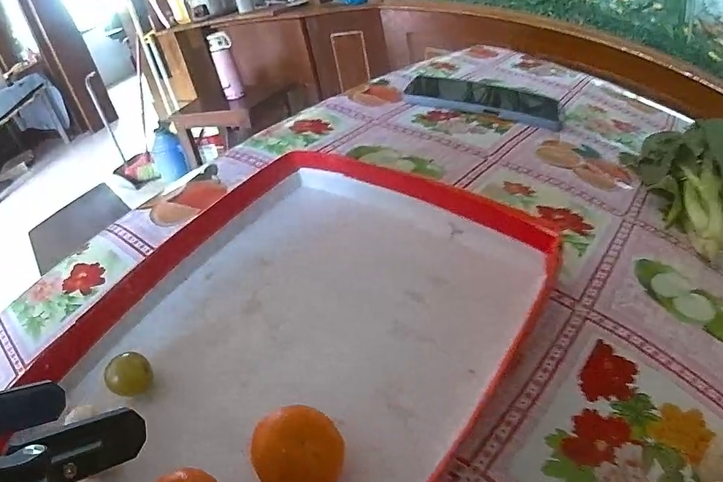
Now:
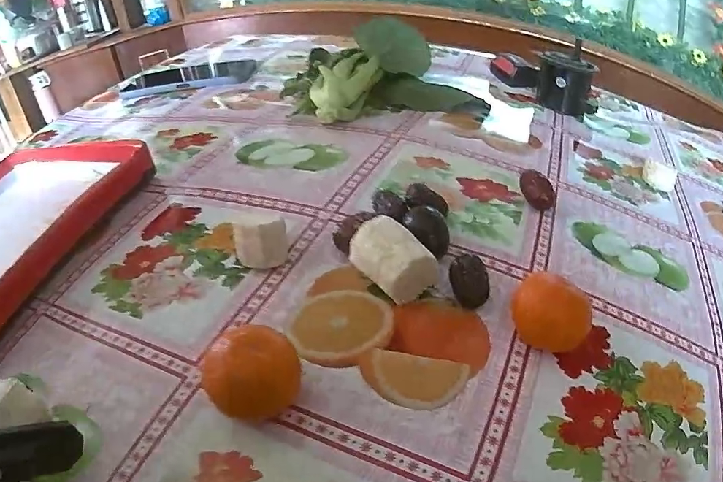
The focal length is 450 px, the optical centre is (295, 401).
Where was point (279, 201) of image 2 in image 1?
[710, 386]
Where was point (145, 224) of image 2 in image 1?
[577, 367]
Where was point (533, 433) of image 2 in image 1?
out of view
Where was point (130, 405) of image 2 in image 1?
out of view
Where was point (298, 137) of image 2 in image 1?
[686, 270]
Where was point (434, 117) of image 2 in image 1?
out of view
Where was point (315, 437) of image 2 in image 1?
out of view
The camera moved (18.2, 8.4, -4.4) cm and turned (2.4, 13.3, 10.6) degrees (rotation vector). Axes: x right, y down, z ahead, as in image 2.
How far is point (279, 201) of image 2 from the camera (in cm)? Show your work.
In image 1: (710, 386)
Lens distortion: too large to triangulate
Estimated depth ≈ 25.3 cm
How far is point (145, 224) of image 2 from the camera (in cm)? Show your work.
In image 1: (577, 367)
Lens distortion: too large to triangulate
Estimated depth ≈ 26.0 cm
